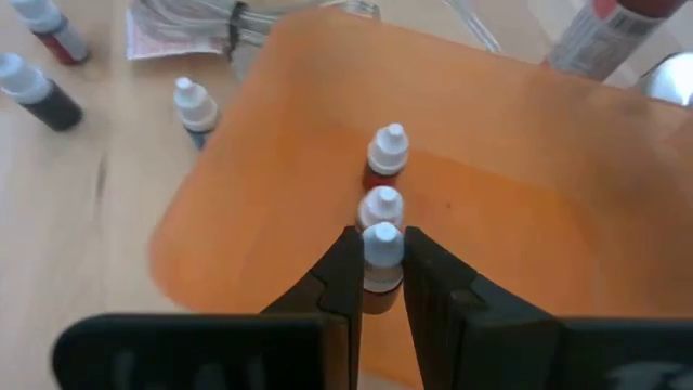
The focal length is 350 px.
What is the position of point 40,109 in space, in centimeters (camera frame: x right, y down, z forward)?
(-15.5, -4.3, 17.6)

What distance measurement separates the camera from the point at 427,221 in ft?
0.586

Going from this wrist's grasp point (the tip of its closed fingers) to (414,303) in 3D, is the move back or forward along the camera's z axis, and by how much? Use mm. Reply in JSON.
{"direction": "back", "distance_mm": 22}

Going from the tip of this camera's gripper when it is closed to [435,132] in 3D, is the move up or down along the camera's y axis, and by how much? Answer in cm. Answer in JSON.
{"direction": "up", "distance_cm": 5.4}

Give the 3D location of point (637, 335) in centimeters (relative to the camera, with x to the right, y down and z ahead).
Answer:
(2.9, 1.4, 3.5)

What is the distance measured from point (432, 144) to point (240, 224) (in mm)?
112

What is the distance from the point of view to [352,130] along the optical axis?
0.643 ft

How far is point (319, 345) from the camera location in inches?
1.45

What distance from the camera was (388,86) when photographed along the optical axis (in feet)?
0.661

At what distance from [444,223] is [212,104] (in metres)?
0.128

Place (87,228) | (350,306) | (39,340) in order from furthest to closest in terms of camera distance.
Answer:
(87,228) → (39,340) → (350,306)

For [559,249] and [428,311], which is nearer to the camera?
[428,311]

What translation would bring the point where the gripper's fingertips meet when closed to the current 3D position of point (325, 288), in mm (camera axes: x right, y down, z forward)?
(-15, 0, -39)

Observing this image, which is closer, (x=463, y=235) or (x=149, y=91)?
(x=463, y=235)

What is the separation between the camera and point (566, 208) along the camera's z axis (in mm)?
190

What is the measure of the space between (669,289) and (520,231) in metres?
0.071

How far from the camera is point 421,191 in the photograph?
0.185 meters

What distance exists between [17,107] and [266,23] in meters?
0.152

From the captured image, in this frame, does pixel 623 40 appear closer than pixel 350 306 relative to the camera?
No

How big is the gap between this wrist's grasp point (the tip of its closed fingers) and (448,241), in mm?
80

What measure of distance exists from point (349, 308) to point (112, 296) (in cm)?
14.8

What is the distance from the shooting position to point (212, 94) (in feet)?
0.681

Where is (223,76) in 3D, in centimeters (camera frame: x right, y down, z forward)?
(-7.5, -7.3, 21.3)

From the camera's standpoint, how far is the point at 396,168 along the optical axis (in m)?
0.169

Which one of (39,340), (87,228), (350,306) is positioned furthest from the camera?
(87,228)

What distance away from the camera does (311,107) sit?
0.642 feet

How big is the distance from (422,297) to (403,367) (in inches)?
3.74
